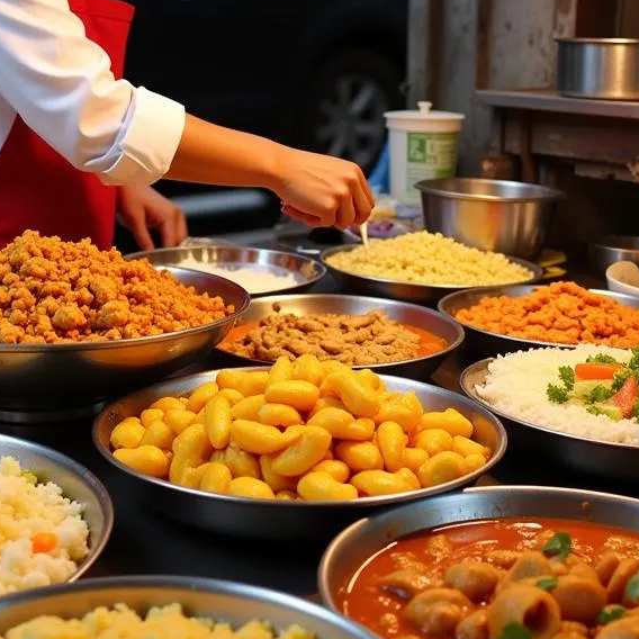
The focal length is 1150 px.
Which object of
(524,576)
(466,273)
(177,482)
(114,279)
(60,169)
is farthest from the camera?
(466,273)

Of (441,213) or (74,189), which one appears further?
(441,213)

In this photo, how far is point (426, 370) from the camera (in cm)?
208

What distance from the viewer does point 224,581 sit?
1.20 m

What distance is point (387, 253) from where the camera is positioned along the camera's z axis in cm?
288

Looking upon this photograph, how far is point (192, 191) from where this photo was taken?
25.5 feet

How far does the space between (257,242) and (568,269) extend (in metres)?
0.93

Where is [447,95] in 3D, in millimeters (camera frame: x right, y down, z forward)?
(506, -891, 4539)

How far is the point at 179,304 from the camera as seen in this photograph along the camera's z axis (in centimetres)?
193

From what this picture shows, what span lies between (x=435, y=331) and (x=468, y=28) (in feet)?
7.70

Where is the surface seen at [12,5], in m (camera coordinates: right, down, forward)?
(-0.54, -0.55, 1.96)

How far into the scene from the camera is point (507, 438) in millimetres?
1768

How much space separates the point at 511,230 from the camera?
311cm

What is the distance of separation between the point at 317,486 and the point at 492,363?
764 mm

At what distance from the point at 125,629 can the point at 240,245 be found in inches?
79.5

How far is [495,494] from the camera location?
4.93ft

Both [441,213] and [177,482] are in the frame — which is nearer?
[177,482]

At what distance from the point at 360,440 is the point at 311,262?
135 cm

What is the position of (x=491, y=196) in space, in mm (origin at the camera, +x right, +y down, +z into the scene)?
(471, -340, 3172)

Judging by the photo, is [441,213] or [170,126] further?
[441,213]

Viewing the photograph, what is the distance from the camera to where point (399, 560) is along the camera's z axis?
1386 millimetres

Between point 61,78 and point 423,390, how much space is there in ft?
2.68

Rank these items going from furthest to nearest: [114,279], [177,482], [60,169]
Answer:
[60,169] → [114,279] → [177,482]
